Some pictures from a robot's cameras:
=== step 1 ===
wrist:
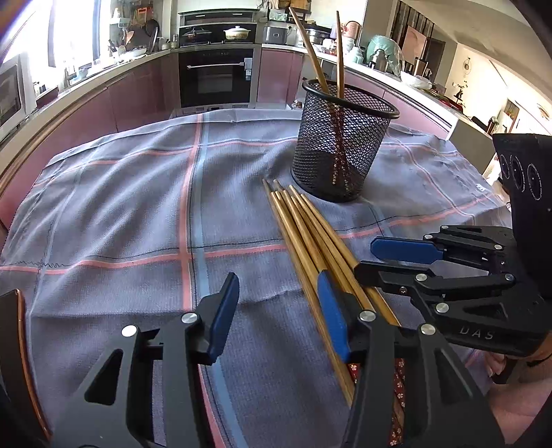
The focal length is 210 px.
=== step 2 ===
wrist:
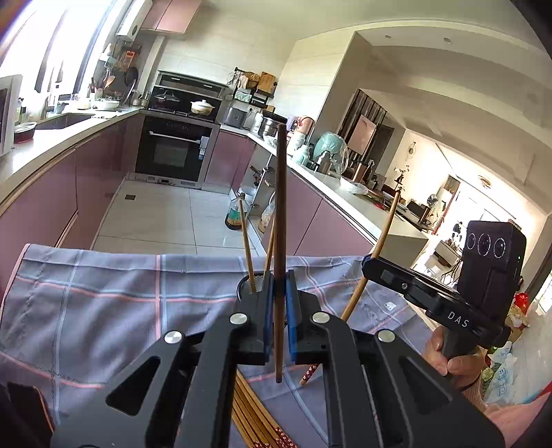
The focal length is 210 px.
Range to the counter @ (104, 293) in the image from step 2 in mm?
232 mm.
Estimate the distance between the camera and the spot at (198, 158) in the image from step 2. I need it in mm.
2163 mm.
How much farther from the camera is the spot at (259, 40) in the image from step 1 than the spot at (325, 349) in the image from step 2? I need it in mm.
1626 mm.
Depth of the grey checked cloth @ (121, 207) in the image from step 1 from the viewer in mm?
157 mm.
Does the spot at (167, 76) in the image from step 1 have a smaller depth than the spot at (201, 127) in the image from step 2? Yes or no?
Yes.
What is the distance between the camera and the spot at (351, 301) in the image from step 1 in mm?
90 mm.
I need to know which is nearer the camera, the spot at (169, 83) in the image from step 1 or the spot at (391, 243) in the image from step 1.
The spot at (391, 243) in the image from step 1.
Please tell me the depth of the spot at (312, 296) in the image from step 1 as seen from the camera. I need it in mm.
132 mm.
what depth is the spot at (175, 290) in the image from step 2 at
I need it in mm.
316 mm.
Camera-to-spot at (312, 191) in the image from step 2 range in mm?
1213 mm.
